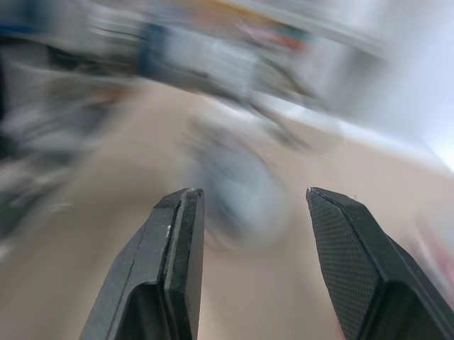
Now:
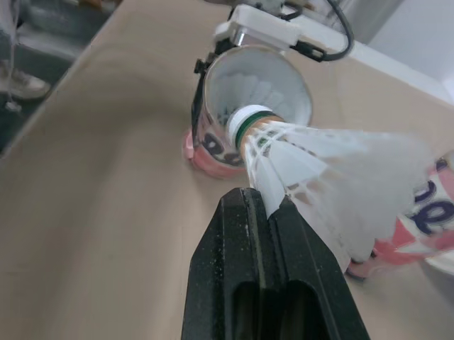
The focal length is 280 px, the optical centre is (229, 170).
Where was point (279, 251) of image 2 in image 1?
on the gripper
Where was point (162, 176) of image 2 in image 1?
hidden
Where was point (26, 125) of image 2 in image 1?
[47, 199]
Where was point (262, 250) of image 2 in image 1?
on the gripper
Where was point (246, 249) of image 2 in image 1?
on the gripper
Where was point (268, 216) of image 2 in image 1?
on the gripper
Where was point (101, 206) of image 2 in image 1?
[94, 291]
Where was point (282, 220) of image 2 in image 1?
on the gripper
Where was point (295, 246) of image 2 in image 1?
on the gripper
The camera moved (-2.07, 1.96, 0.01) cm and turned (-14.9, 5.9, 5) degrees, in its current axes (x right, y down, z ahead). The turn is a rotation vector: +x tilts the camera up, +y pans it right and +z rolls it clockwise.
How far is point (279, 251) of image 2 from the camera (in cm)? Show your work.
Same point in image 1: it moves with the camera, so can't triangulate
Depth ≈ 6.2 cm
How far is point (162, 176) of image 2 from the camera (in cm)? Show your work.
Same point in image 1: hidden, so can't triangulate
Depth ≈ 27.6 cm
